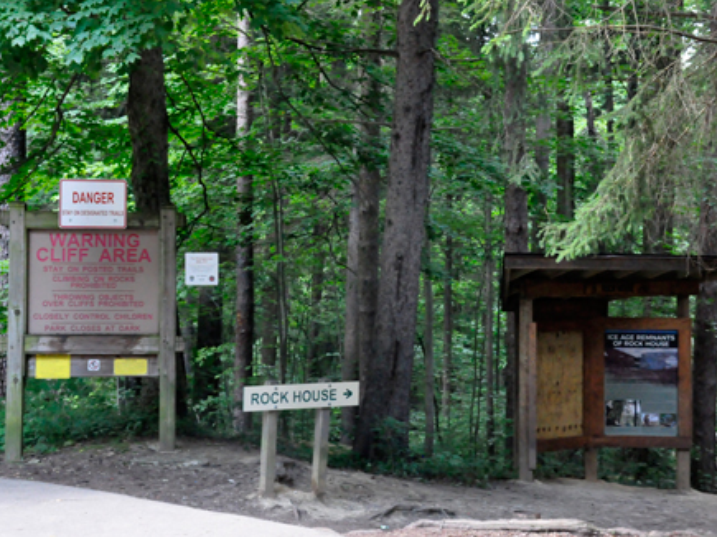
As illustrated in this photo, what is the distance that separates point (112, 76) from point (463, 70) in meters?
7.38

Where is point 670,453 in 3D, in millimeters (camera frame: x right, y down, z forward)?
(6575, 3918, 16914)

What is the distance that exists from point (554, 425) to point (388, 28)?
6.56 metres

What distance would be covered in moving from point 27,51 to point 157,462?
432 cm

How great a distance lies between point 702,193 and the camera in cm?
1028

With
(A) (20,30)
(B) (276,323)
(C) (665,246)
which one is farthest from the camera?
(B) (276,323)

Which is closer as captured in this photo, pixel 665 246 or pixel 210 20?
pixel 210 20

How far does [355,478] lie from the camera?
8.60 m

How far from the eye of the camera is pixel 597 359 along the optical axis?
11910 mm

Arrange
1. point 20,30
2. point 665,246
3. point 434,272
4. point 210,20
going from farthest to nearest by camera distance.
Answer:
point 665,246, point 434,272, point 210,20, point 20,30

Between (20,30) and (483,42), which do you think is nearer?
(20,30)

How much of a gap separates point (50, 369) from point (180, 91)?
19.7 ft

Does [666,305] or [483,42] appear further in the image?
[666,305]

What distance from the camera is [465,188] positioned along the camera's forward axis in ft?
49.1

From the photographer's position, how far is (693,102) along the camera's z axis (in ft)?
23.3

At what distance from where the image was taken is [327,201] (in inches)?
716

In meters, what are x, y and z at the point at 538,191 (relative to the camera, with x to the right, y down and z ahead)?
(3.13, -1.34, 14.06)

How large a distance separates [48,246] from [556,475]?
767 cm

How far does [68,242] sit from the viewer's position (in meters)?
9.07

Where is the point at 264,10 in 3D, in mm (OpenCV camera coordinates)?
(-991, -2735, 8718)

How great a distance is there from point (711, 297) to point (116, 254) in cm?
972

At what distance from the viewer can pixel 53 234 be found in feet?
29.7

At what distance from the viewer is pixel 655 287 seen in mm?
11506
